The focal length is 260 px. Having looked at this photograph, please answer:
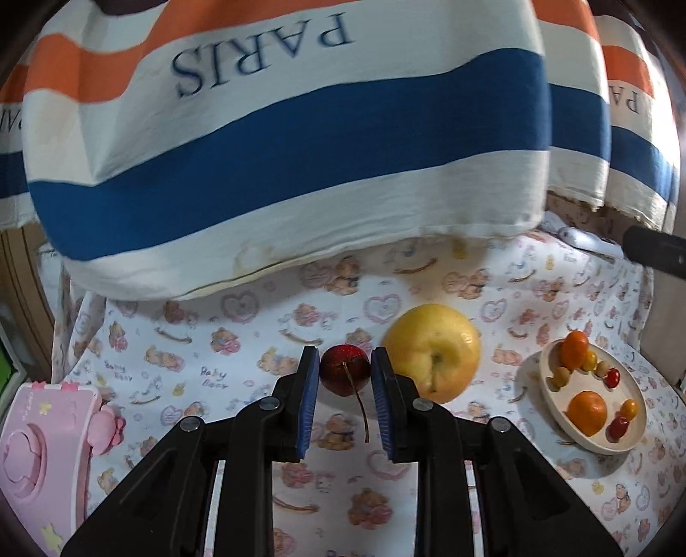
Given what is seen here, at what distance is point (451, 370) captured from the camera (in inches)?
7.50

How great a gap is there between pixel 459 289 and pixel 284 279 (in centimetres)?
16.8

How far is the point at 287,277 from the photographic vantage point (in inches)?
8.69

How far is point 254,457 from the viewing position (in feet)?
0.174

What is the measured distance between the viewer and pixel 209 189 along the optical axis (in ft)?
0.473

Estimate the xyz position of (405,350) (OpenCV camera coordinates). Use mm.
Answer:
(50, 50, 198)

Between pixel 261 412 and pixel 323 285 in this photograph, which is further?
pixel 323 285

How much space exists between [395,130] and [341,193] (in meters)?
0.053

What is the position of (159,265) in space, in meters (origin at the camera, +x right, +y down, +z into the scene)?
(-0.122, -0.014, 0.146)

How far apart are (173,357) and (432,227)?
0.270m

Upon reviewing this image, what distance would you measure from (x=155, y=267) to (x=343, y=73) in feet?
0.572

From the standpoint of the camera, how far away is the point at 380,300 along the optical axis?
0.795 feet

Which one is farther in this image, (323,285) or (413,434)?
(323,285)

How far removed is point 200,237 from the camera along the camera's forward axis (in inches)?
5.95

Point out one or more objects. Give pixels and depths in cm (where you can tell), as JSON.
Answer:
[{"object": "apple", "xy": [433, 351], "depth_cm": 19.5}, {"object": "cherry", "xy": [344, 369], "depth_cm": 12.5}, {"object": "plate", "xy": [635, 433]}, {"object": "printed cloth", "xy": [257, 356], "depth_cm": 24.8}]

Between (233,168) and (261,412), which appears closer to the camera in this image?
(261,412)

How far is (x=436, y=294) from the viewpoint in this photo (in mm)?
244

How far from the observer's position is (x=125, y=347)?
209 millimetres
